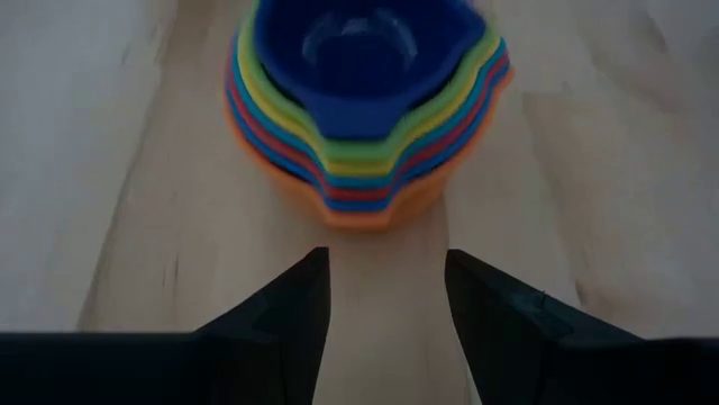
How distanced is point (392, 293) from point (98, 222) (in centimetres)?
12.5

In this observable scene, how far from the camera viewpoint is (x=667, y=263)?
5.77 inches

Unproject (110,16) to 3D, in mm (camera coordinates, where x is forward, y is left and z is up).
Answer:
(208, 145, 110)

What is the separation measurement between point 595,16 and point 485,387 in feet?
0.766

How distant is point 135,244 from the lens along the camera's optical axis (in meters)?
0.146

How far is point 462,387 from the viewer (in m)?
0.125

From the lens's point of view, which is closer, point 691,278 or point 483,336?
point 483,336

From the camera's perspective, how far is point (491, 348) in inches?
3.11

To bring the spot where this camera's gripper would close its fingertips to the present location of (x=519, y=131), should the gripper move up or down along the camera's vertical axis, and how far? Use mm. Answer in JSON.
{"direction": "up", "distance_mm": 55}

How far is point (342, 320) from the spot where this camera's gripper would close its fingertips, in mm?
38

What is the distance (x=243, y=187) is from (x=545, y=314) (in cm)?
12.9

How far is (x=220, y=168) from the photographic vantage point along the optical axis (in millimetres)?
163

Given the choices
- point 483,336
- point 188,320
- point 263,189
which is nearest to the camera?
point 483,336

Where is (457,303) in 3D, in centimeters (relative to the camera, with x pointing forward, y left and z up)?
(9.6, -2.5, -2.6)

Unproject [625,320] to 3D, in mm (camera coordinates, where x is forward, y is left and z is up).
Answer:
(136, -99, -43)

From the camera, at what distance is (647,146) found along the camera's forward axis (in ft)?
0.566

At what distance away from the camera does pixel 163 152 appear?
16.6 centimetres

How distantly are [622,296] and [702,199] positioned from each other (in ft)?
0.216

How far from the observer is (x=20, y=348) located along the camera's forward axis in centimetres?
3.4

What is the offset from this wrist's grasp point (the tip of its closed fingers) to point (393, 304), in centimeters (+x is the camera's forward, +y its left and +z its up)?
(2.8, -0.2, -1.8)

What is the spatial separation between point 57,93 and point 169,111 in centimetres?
5.9

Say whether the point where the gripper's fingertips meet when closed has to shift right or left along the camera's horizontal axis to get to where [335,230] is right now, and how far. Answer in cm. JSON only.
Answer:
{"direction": "left", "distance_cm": 2.1}

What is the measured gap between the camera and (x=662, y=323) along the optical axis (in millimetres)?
136

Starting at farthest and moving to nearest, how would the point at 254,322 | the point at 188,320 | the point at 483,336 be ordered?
the point at 188,320 → the point at 483,336 → the point at 254,322

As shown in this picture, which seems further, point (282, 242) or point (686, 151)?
point (686, 151)

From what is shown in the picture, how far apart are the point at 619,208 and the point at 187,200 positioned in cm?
18.8

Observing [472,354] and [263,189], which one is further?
[263,189]
